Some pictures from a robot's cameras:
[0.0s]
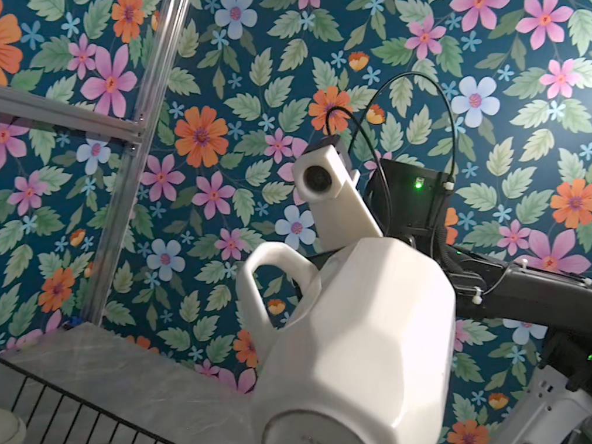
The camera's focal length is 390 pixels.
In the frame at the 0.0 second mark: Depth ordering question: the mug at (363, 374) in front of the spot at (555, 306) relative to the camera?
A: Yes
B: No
A
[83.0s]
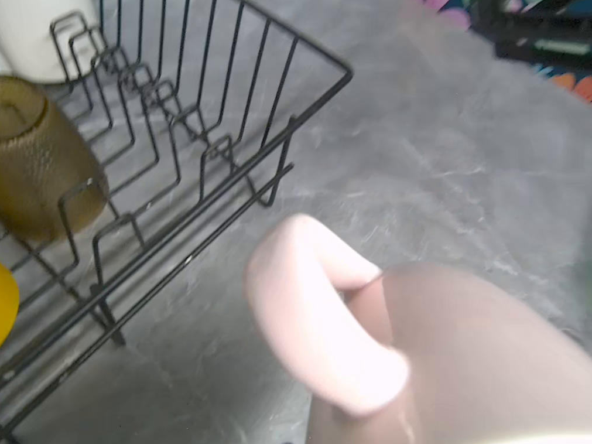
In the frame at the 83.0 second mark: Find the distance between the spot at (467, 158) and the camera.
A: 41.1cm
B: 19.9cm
A
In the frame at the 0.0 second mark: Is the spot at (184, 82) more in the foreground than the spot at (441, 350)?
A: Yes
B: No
B
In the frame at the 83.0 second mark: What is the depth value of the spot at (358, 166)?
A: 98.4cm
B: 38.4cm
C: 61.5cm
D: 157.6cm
B
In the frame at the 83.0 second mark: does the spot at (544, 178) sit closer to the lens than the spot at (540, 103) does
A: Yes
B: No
A
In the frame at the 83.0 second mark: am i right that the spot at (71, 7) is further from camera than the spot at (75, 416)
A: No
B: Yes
B
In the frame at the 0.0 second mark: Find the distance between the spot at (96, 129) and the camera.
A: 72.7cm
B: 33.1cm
A
